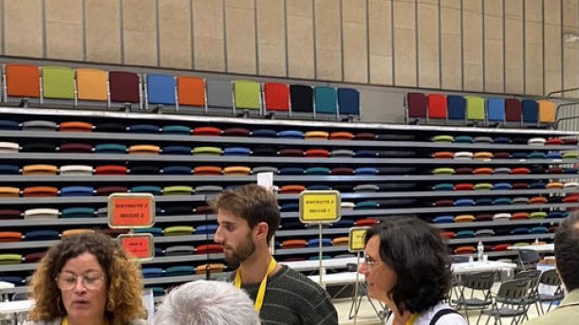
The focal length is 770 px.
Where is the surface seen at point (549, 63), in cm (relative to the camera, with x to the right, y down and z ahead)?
(510, -193, 1456)

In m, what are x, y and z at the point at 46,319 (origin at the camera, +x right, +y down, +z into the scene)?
(-0.76, 0.50, 2.58)

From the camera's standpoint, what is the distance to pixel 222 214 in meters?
2.80

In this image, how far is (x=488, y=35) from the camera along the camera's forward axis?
45.5 ft

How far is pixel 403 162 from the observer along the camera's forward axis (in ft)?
39.4

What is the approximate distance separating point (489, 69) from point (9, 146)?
8.37 m

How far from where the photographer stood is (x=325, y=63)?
40.3 ft

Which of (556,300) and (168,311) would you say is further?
(556,300)

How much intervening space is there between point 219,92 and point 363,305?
3.74 m

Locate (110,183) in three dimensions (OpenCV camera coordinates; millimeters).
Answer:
(-2233, 253, 10062)

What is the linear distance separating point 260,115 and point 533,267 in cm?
447

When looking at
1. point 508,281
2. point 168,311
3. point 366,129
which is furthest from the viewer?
point 366,129

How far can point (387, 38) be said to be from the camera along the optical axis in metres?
12.8

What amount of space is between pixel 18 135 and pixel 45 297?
24.3 ft

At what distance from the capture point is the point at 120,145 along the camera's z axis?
33.1 ft

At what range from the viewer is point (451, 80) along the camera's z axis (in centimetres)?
1344

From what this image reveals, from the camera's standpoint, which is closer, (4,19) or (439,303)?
(439,303)

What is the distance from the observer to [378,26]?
1275 centimetres

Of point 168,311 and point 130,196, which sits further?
point 130,196

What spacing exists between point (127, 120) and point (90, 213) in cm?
130

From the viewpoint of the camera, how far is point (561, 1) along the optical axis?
14665 mm

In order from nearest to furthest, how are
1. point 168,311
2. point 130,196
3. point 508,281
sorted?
point 168,311
point 130,196
point 508,281

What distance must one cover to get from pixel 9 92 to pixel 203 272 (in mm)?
3289
